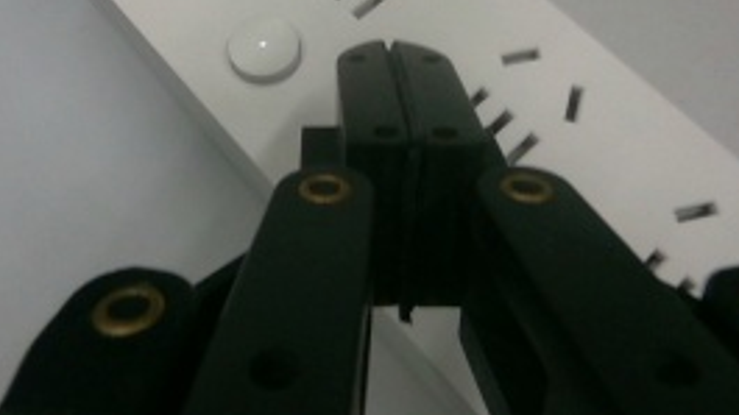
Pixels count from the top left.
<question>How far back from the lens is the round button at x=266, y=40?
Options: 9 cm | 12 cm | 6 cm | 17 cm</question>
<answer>12 cm</answer>
